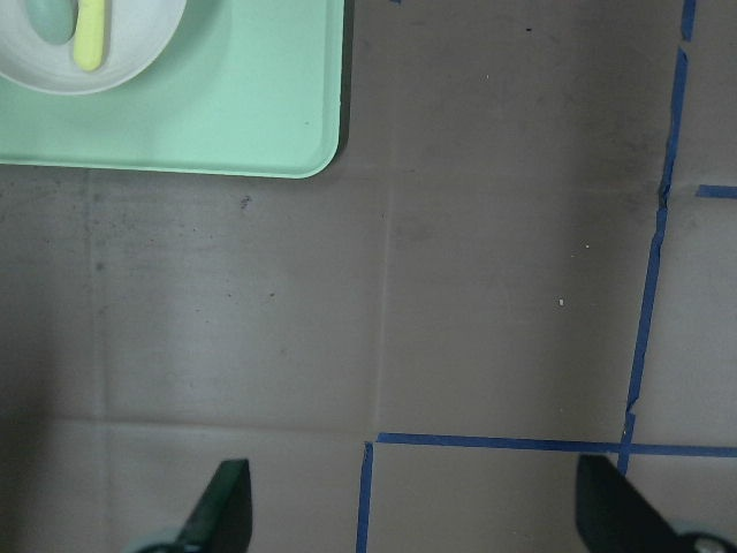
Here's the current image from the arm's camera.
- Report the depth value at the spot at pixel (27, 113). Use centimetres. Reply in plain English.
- Looks like 43.3 centimetres.
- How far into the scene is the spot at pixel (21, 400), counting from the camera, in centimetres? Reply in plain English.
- That's 48.0 centimetres.
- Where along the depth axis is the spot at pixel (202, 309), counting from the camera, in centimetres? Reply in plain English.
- Somewhere near 46.6 centimetres.
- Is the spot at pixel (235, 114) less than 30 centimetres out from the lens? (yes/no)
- no
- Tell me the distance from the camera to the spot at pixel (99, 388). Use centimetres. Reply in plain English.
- Estimated at 47.9 centimetres.
